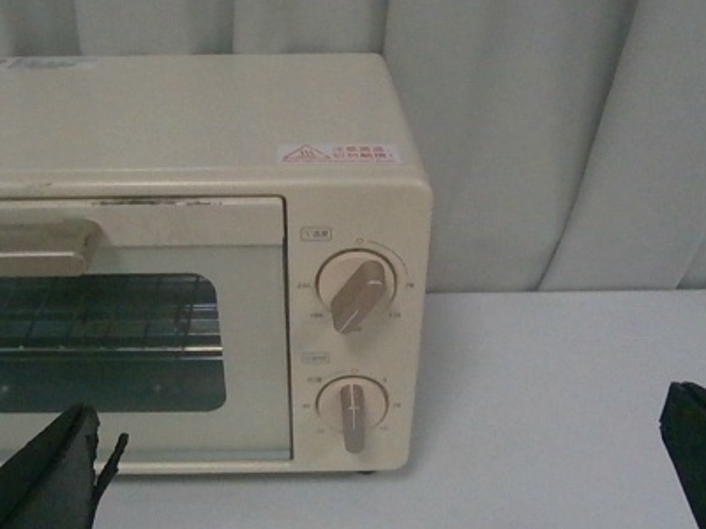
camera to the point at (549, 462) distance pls 44.3 centimeters
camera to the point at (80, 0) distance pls 42.9 centimeters
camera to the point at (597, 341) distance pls 54.9 centimeters
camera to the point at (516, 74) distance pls 48.0 centimeters
